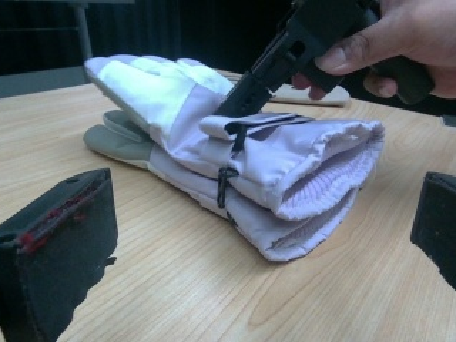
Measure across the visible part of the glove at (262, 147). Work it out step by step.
Physical size ≈ 19.8 cm
Endpoints: (110, 97), (362, 181)
Size in the image = √((362 - 110)² + (181 - 97)²) = 266 px
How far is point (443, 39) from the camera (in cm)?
17.9
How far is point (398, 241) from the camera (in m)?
0.201
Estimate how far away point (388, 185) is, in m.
0.262
